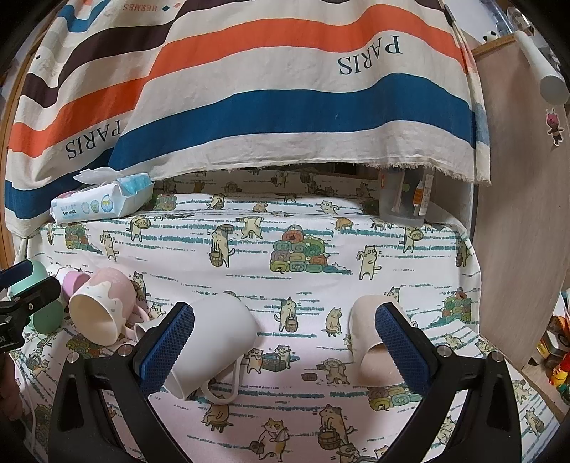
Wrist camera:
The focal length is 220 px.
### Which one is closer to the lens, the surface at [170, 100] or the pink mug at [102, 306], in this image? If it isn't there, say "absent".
pink mug at [102, 306]

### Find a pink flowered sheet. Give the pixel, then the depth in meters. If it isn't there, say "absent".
absent

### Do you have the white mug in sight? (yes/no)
Yes.

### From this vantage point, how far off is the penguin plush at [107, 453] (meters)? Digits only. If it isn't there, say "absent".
absent

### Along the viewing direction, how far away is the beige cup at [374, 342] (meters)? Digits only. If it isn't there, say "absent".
0.179

